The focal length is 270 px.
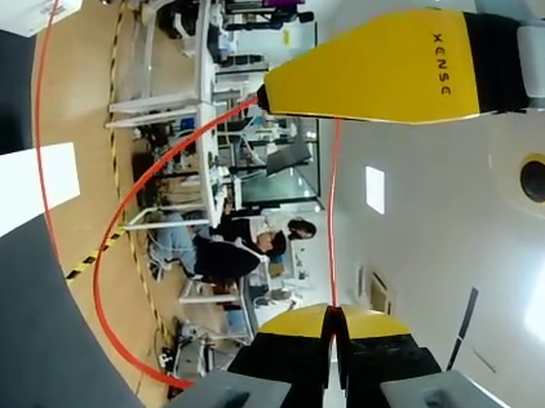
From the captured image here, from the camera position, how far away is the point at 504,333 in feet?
4.177

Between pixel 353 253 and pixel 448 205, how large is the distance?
2.824 meters

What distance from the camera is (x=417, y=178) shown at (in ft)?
8.119

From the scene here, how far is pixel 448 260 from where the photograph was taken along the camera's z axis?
2017 mm

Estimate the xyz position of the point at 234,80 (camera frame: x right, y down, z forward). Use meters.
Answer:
(-0.888, -2.509, 5.237)

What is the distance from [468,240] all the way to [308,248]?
3.311 meters

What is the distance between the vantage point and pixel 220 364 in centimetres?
227.4

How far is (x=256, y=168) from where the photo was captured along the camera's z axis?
2.186m

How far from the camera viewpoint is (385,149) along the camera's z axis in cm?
316.1

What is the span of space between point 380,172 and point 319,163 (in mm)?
2803

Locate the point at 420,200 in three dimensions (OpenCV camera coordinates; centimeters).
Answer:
(147.3, -2.1, 245.1)

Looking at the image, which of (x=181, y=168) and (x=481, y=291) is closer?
(x=481, y=291)

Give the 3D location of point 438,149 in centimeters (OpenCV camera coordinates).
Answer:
(145.6, -48.7, 206.0)

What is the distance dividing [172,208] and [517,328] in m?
2.777

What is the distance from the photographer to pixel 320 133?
234.17 inches

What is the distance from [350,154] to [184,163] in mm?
2823

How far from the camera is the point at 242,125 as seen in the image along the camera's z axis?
9.407 feet

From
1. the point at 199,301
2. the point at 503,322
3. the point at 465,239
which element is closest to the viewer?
the point at 503,322

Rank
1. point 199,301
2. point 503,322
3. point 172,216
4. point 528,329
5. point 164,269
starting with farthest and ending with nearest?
point 199,301
point 164,269
point 172,216
point 503,322
point 528,329

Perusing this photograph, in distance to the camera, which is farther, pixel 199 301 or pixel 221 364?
pixel 199 301

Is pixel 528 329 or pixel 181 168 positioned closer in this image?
pixel 528 329

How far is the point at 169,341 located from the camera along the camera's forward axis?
2.230 meters

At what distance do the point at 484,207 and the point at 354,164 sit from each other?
2.951m
